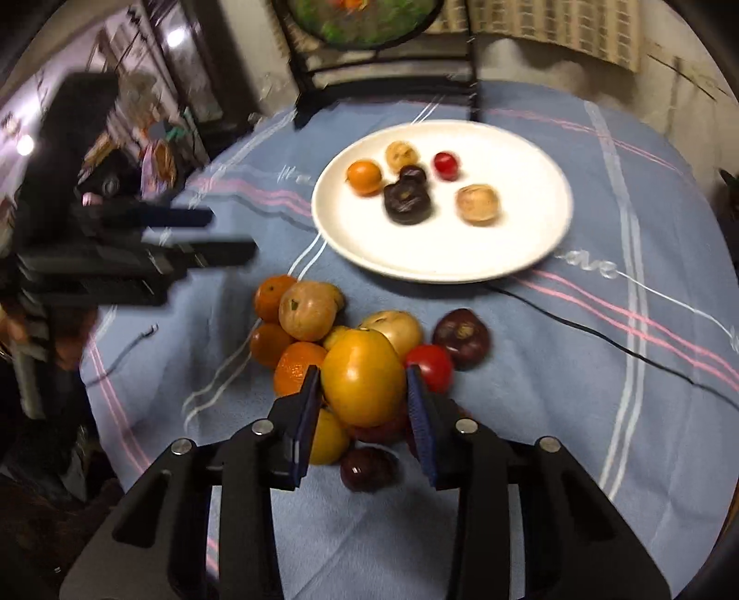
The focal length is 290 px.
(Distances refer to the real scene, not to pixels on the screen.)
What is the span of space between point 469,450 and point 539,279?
18.1 centimetres

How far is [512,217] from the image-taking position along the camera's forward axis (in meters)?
0.229

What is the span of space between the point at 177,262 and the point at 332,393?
8.7cm

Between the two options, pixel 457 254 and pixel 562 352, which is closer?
pixel 562 352

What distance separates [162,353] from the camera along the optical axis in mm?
248

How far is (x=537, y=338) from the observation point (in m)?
0.174

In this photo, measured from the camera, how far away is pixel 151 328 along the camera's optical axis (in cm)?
27.6

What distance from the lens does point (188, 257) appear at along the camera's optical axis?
11.1 centimetres

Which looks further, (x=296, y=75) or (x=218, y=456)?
(x=296, y=75)

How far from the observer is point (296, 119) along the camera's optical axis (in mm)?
468

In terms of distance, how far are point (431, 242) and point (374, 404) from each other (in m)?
0.171

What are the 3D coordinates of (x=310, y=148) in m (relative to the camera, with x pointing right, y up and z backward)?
(-0.088, 0.242, -0.398)

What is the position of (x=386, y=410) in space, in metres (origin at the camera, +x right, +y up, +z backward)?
(0.008, -0.041, -0.103)

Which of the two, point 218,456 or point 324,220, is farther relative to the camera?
point 324,220

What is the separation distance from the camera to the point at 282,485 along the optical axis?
0.200 ft

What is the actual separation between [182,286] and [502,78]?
3.801 feet

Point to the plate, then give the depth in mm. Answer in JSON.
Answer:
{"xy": [444, 259], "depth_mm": 224}

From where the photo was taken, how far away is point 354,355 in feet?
0.350
